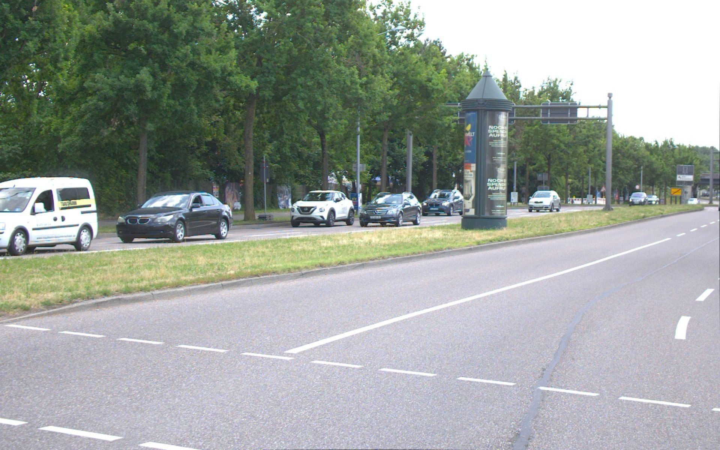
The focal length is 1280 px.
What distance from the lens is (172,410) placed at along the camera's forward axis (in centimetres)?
860

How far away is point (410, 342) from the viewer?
509 inches

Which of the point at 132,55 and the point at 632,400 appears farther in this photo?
the point at 132,55

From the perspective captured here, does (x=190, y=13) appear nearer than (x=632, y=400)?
No

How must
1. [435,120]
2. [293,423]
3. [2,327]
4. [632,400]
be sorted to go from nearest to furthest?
[293,423], [632,400], [2,327], [435,120]

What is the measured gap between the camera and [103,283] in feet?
51.7

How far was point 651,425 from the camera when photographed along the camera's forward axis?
29.1 feet

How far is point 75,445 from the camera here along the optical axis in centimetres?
735

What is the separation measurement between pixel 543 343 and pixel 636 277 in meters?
11.6

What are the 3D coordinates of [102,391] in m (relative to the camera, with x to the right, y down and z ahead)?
(-1.84, 1.23, 9.26)

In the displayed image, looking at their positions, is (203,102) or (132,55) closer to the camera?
(203,102)

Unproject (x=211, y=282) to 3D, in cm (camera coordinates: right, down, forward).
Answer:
(-198, 84, 1735)

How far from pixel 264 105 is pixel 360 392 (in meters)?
47.6

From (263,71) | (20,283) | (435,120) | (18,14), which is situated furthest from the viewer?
(435,120)

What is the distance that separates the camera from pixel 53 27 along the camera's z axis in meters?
36.4

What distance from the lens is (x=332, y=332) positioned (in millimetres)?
13387

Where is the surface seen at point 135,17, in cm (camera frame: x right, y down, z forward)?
(-770, -700, 4469)

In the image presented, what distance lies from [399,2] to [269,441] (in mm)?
67112

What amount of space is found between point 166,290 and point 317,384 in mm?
6478

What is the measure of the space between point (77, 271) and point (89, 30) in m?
21.1

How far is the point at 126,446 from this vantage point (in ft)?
24.5

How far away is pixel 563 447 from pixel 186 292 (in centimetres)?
939

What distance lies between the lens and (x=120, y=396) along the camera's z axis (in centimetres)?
906
